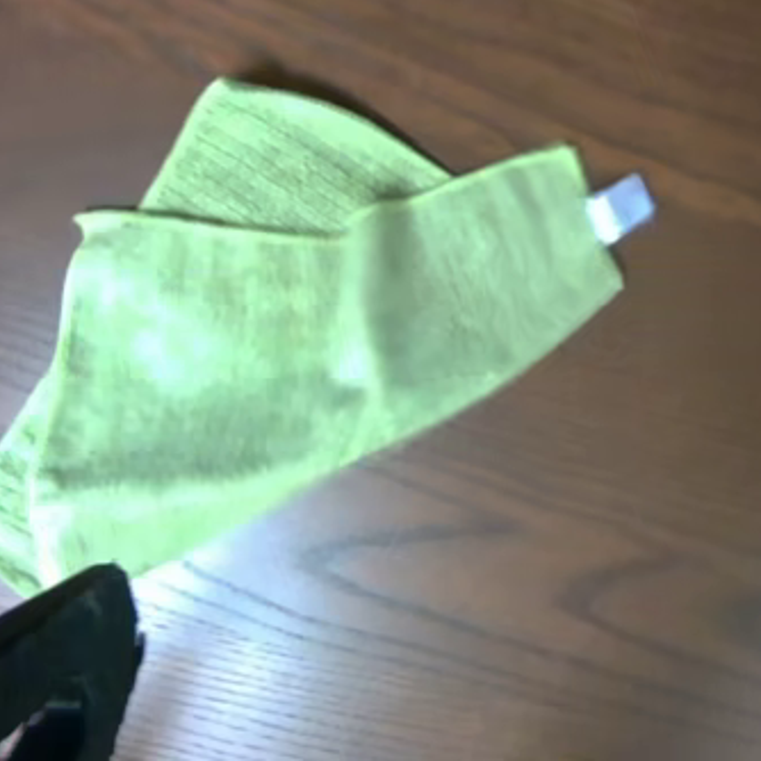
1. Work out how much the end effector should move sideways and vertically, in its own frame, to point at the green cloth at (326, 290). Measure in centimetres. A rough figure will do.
Move 8 centimetres left and 6 centimetres down.
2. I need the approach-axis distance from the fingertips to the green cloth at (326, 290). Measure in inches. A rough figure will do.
11 inches more.
